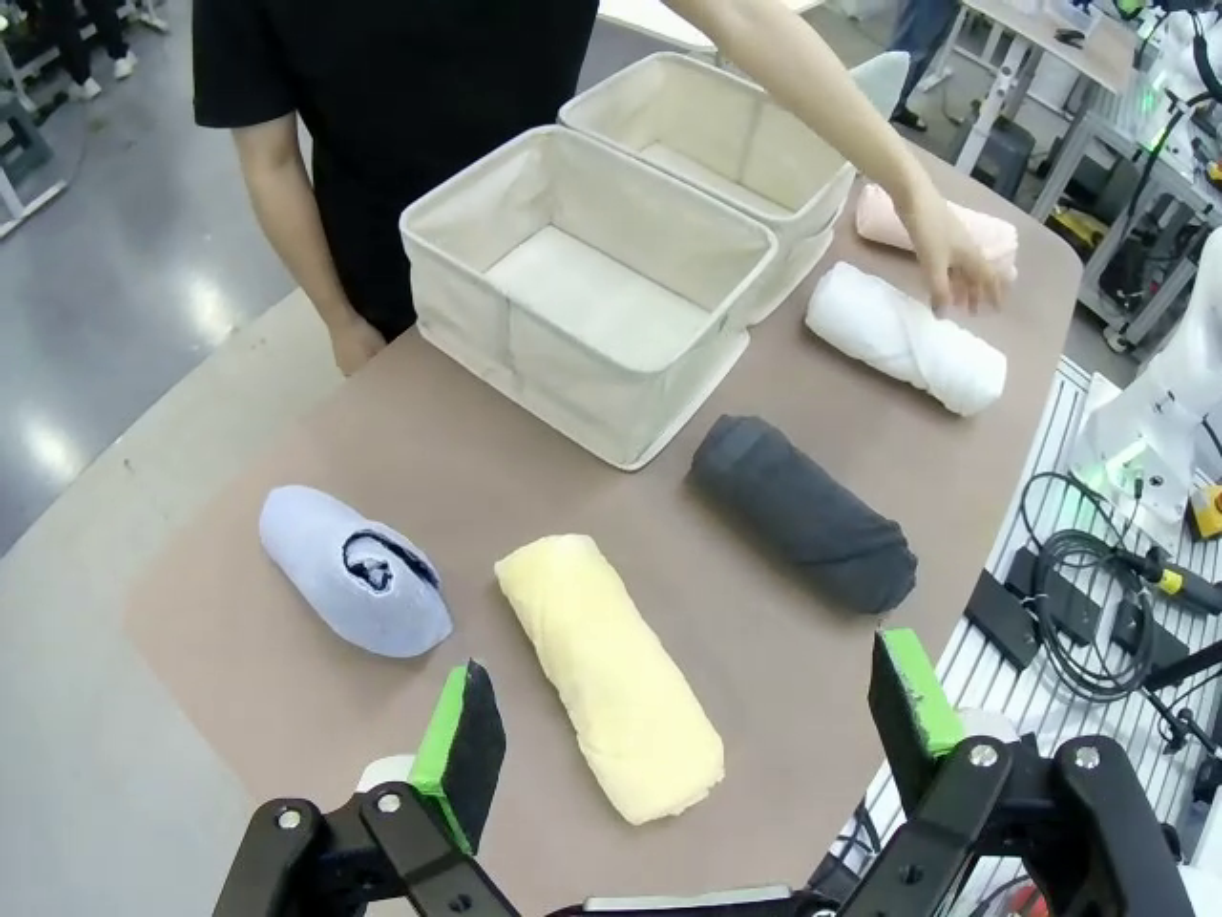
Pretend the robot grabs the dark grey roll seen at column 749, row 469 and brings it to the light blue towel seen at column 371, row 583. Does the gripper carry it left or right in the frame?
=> left
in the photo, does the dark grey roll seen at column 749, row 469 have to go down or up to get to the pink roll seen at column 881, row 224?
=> up
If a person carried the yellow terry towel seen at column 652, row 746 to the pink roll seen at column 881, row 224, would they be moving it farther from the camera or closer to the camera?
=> farther
